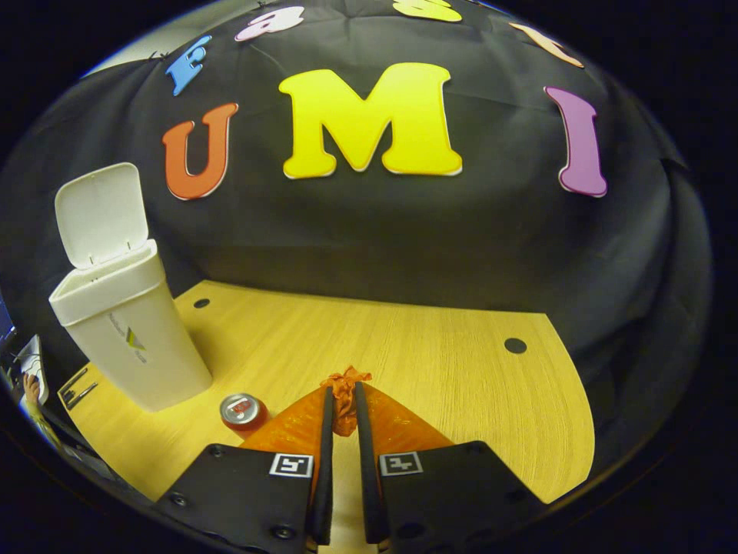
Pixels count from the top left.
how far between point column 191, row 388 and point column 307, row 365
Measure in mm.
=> 234mm
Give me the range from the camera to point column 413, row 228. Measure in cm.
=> 49.7cm
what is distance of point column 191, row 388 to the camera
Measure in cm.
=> 31.4cm
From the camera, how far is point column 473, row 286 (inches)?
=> 22.2in
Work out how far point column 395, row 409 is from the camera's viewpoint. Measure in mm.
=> 103mm
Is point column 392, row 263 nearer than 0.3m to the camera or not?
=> No
